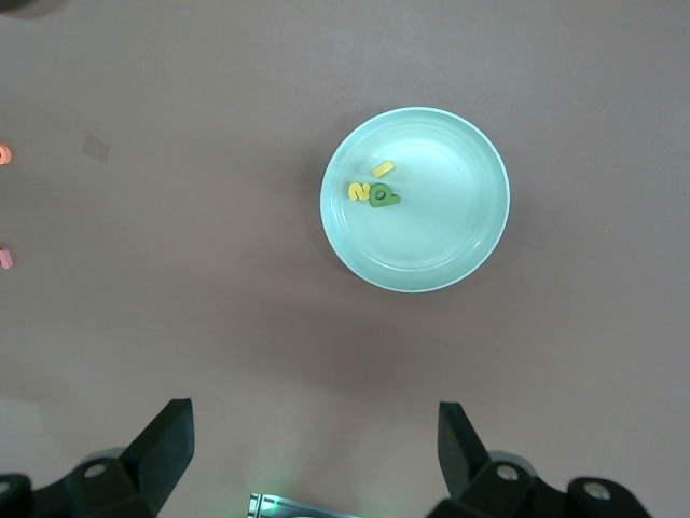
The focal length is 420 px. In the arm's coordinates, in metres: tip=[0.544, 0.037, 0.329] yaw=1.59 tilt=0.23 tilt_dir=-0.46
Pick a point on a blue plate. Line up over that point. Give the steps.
Blue plate: pixel (423, 243)
Where the gripper would land: (365, 223)
Error right in the image ≈ 0.067 m
Error up in the image ≈ -0.022 m
Image right, in the arm's axes = (cos(yaw), sin(yaw)) = (cos(1.59), sin(1.59)) = (-0.019, 1.000)
Image up, in the arm's axes = (-sin(yaw), cos(yaw)) = (-1.000, -0.019)
Move = error right * image right + error up * image up = 0.067 * (-0.019, 1.000) + (-0.022) * (-1.000, -0.019) = (0.021, 0.067) m
Target = tip + move = (0.544, 0.037) + (0.021, 0.067) = (0.565, 0.104) m
Distance to move = sqrt(0.021^2 + 0.067^2) = 0.070 m
Already lined up (within 0.02 m)? 0.070 >= 0.02, so no
